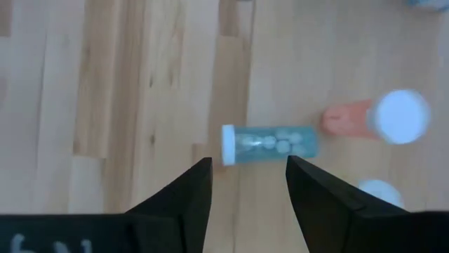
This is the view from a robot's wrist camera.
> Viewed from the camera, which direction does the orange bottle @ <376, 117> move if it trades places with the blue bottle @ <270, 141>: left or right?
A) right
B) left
B)
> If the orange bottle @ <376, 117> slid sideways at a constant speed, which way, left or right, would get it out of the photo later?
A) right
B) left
B)
